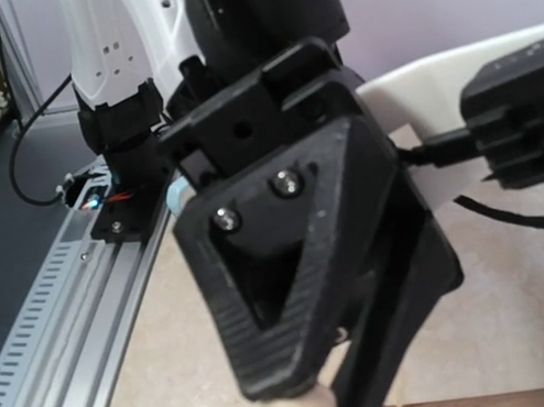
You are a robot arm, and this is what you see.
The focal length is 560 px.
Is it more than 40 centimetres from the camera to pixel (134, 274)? yes
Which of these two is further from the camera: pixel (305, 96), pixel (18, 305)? Pixel (18, 305) is further away.
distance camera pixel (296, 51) Pixel (296, 51) sits about 16.2 centimetres away.
